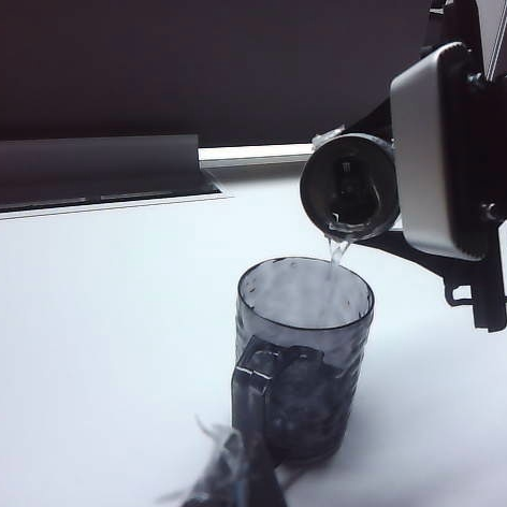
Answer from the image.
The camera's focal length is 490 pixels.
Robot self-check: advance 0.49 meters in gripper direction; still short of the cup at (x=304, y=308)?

no

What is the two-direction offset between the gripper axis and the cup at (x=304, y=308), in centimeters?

1.6 centimeters right / 10.2 centimeters down

